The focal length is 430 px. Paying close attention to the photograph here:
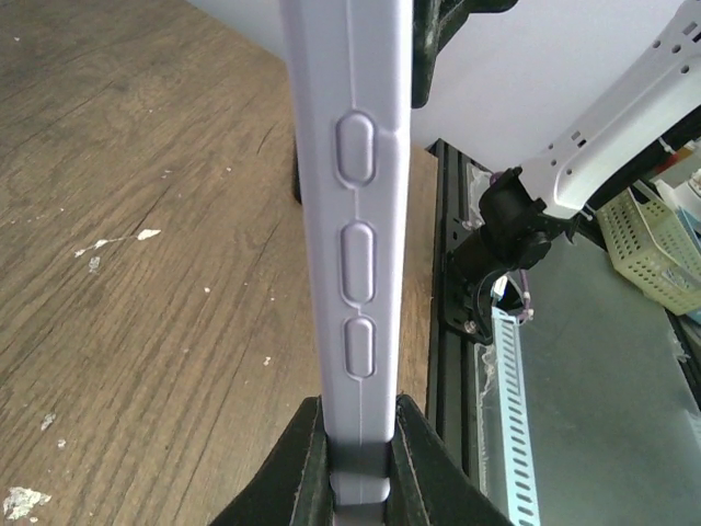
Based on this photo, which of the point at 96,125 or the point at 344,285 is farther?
the point at 96,125

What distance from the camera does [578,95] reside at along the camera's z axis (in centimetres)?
67.6

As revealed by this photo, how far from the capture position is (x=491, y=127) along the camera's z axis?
736 millimetres

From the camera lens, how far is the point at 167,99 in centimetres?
47.1

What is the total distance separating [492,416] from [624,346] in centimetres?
35.9

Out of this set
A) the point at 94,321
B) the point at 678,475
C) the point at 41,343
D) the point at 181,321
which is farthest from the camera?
the point at 678,475

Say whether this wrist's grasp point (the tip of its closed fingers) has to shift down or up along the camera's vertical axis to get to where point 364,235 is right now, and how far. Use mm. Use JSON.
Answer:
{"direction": "up", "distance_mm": 39}

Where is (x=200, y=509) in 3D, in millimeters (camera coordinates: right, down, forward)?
(-97, 153, 268)

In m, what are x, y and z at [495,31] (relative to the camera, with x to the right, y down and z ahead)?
(0.208, -0.347, 0.627)

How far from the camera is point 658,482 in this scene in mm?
508

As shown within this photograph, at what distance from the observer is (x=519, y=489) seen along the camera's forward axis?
399mm

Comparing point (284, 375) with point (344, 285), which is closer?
point (344, 285)

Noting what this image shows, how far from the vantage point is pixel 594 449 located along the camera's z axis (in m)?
0.484

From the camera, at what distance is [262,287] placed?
389mm

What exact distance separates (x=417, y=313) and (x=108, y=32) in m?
0.477

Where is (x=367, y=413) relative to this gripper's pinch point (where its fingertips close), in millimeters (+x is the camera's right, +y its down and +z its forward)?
(2, -9, -20)

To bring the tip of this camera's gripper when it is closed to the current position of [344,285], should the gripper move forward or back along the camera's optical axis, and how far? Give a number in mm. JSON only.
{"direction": "back", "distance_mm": 33}

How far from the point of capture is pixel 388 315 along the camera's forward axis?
0.211ft

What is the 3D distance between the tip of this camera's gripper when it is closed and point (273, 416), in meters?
0.252

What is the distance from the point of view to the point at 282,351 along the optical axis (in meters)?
0.363

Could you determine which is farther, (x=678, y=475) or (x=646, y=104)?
(x=678, y=475)

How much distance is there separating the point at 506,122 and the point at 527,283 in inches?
11.57

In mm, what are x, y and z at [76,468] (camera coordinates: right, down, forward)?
(-163, 118, 248)

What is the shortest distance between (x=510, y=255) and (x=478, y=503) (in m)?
0.442

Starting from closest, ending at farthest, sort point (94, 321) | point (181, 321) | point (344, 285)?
point (344, 285) < point (94, 321) < point (181, 321)

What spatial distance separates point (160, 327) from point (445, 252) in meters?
0.356

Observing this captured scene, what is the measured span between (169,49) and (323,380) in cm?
58.0
